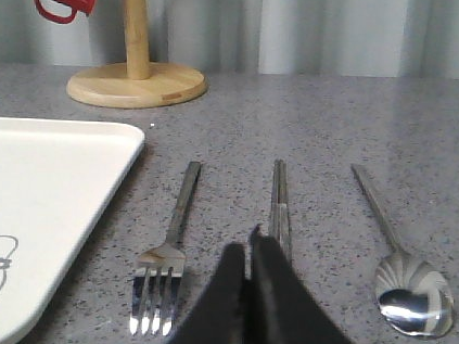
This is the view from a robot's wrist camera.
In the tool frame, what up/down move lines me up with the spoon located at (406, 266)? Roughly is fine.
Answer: Move 0.10 meters down.
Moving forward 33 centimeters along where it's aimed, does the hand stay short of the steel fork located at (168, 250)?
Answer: nope
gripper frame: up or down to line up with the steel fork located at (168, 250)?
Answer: It's down.
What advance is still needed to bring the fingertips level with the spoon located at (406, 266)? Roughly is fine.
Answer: Around 0.15 meters to go.
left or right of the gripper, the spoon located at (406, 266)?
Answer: That's right.
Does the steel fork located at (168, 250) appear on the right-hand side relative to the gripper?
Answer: nope
